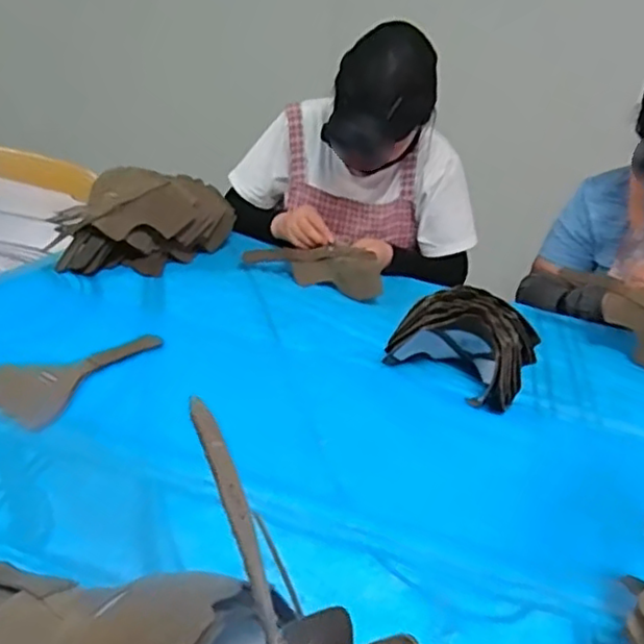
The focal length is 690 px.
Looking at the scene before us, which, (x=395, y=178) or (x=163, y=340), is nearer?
(x=163, y=340)

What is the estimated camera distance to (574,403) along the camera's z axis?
0.825 metres

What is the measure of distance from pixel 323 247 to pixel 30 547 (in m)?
0.690

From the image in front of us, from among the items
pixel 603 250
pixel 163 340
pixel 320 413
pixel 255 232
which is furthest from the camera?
pixel 255 232

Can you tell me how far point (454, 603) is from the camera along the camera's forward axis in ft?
1.630

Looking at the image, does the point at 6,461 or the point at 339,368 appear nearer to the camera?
the point at 6,461

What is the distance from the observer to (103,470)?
1.839ft

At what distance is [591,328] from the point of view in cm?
106.2

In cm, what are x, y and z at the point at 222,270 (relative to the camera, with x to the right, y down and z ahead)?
(-15.3, -7.9, 106.1)

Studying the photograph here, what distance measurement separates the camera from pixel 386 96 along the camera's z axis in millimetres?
1055

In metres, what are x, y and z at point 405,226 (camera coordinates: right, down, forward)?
(0.152, -0.173, 1.252)

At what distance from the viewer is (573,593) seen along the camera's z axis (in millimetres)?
533

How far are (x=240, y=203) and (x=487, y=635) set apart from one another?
3.235 feet

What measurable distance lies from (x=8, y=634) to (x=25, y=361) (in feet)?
1.207

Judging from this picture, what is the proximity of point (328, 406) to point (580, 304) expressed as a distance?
2.007 feet

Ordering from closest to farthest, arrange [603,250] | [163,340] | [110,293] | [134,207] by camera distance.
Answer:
1. [163,340]
2. [110,293]
3. [134,207]
4. [603,250]

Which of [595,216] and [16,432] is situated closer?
[16,432]

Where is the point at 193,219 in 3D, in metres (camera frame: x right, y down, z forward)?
(-0.191, -0.153, 1.027)

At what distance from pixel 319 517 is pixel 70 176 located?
47.55 inches

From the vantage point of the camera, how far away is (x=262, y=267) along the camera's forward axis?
106.0cm

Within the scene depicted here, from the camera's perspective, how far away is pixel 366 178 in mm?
1250

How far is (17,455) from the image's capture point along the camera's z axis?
568 mm

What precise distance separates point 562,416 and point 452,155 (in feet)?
1.901
